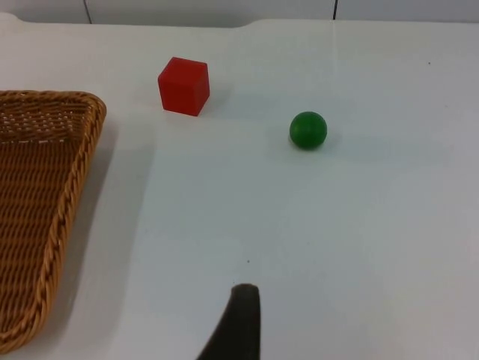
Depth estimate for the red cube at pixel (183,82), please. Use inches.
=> Roughly 21.6 in.
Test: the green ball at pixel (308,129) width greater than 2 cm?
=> yes
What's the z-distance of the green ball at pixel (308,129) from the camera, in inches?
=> About 20.2 in.
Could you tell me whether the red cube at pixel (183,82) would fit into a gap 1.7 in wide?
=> no
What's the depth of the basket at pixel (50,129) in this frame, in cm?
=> It's about 53.4 cm away.
